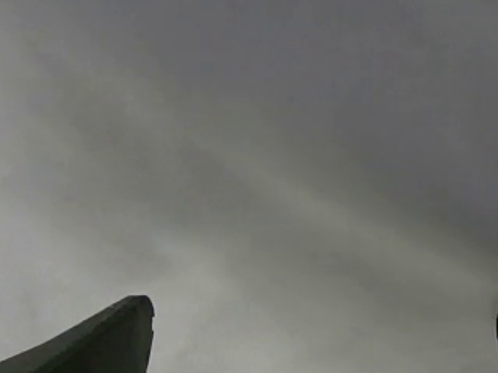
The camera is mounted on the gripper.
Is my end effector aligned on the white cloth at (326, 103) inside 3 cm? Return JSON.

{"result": false}

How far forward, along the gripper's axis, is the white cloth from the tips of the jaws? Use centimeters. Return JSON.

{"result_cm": 2.8}

